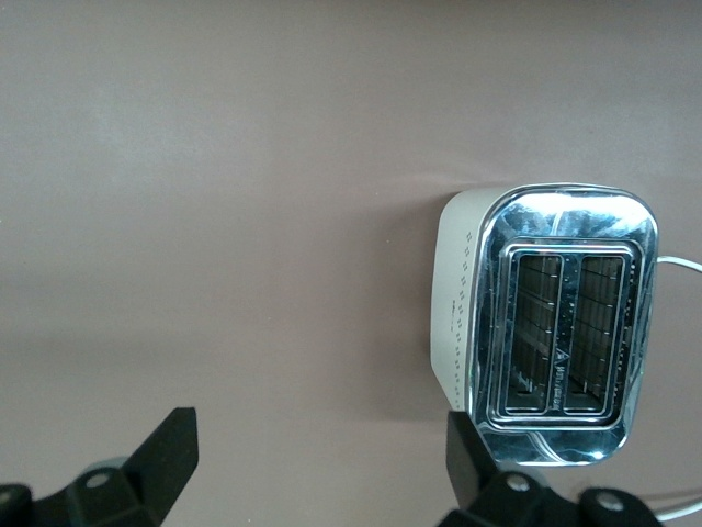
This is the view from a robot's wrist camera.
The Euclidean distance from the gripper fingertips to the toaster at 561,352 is 10.7 inches.
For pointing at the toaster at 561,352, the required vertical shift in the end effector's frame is down.
